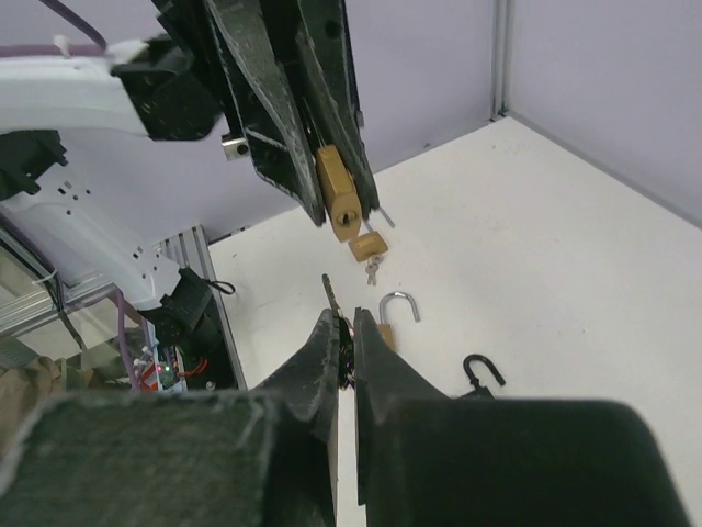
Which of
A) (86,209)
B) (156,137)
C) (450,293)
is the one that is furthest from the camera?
(450,293)

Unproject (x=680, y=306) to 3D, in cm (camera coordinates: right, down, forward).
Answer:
(43.1, 5.3, 55.5)

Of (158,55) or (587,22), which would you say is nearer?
(158,55)

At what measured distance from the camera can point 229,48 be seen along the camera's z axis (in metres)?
0.179

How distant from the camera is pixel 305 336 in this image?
0.643 metres

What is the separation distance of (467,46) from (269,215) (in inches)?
21.46

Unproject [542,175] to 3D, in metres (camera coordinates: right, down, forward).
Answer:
(0.349, -0.168, 0.782)

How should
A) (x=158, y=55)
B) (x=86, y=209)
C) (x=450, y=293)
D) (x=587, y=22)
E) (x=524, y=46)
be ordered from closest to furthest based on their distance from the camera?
1. (x=158, y=55)
2. (x=86, y=209)
3. (x=450, y=293)
4. (x=587, y=22)
5. (x=524, y=46)

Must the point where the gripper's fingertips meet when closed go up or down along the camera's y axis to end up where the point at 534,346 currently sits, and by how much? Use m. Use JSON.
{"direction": "down", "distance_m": 0.087}

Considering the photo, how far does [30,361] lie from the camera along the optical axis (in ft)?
3.066

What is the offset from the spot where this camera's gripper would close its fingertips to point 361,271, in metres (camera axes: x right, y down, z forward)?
(0.016, -0.009, 0.558)

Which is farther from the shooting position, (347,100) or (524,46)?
(524,46)

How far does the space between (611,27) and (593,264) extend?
0.374 metres

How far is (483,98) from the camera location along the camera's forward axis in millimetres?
972

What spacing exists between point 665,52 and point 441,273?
1.461 feet

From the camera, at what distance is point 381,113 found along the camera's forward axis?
35.19 inches

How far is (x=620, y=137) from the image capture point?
0.729m

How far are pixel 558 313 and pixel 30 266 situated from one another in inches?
35.17

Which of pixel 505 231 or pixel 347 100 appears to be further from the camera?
pixel 505 231

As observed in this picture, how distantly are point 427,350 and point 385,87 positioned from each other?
0.550m

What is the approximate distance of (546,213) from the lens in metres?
0.714

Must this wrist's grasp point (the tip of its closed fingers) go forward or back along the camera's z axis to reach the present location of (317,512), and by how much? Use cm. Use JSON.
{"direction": "back", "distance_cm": 8.5}

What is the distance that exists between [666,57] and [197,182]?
2.604ft

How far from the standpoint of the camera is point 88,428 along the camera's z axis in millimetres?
33

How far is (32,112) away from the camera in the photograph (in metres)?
0.344

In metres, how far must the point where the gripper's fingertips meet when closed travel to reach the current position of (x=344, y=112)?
0.086

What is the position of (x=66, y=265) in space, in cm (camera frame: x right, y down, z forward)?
(-55.1, -0.3, 81.3)
